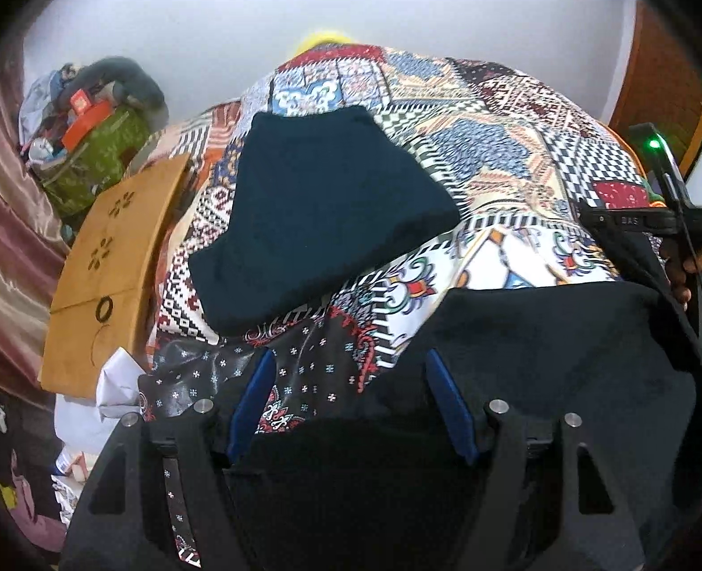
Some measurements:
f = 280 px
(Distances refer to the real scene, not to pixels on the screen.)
Measure the straight-line distance from the spot at column 220, row 329 to the spot at column 488, row 117. About 41.0 centimetres.
Can you see whether the spot at column 229, row 448 or the spot at column 303, row 252 is farther from the camera? The spot at column 303, row 252 is more distant.
Please give distance of the spot at column 251, row 224 from the spot at column 229, row 448. approx 24.4 centimetres
Looking at this photo, what's the depth of the spot at column 251, row 224? That's 26.9 centimetres.
Which is nearest the camera out of the spot at column 196, row 99 and the spot at column 255, row 90? It's the spot at column 255, row 90.
Depth reading at the spot at column 220, row 329? About 23.7 centimetres from the camera.
